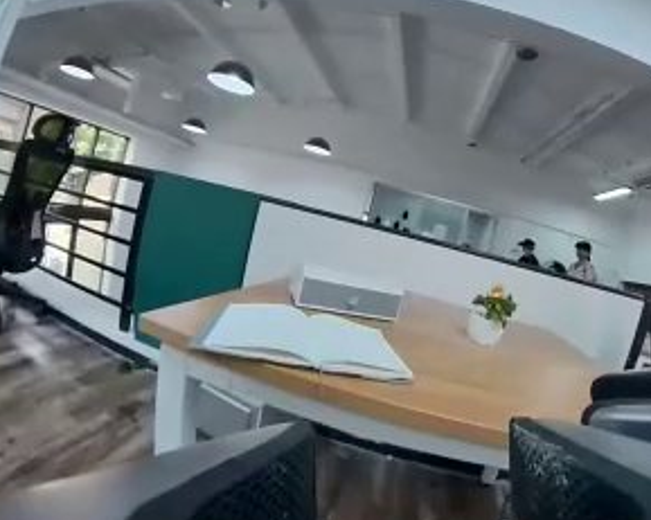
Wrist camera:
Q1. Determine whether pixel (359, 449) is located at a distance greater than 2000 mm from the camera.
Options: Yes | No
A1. No

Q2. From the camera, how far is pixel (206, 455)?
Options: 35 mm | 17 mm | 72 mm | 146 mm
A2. 72 mm

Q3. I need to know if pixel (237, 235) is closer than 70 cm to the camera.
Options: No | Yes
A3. No

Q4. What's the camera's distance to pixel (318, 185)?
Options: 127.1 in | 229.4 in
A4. 229.4 in

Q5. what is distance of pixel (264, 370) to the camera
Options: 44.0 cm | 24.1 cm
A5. 44.0 cm

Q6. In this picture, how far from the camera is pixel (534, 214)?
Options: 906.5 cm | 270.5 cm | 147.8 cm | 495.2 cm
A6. 495.2 cm

